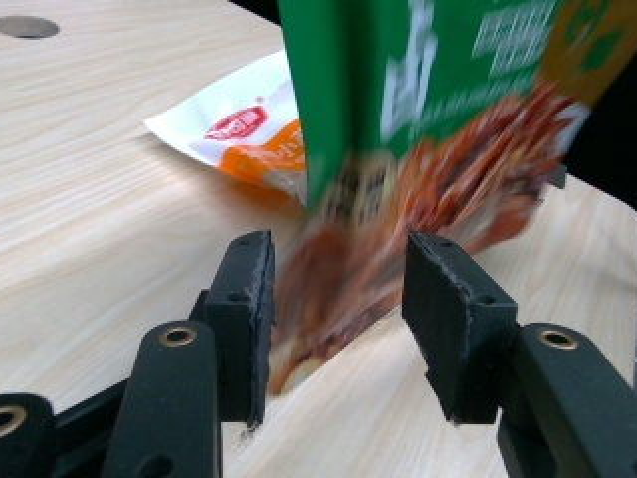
Checking: how far is the surface at (241, 401) from my camera right now? Round it. Write numbers in words.
Answer:
eight centimetres
From the camera, how far is the surface at (608, 313)? Round it. Write numbers in words.
Answer:
twenty-eight centimetres
Camera-wise, the surface at (353, 401) or the surface at (80, 172), which is closer?
Answer:
the surface at (353, 401)
How far from the camera would you say the surface at (311, 421) is? Round it. Write numbers in words.
Answer:
eighteen centimetres
